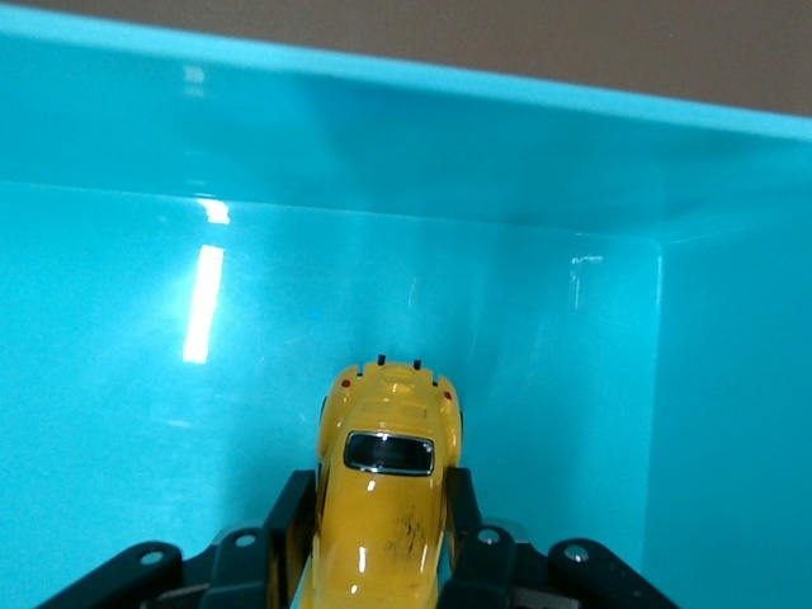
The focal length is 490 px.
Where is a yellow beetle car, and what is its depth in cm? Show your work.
Location: (390, 434)
Edges: (319, 480), (445, 493)
Span in pixels = sqrt((445 - 319)**2 + (493 - 480)**2) = 127 px
Real span ~ 3.9 cm
Depth = focal length * real span / span in pixels = 490 * 3.9 / 127 = 15.0 cm
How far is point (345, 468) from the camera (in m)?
0.144
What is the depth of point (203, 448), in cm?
18.1
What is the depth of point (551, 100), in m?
0.098
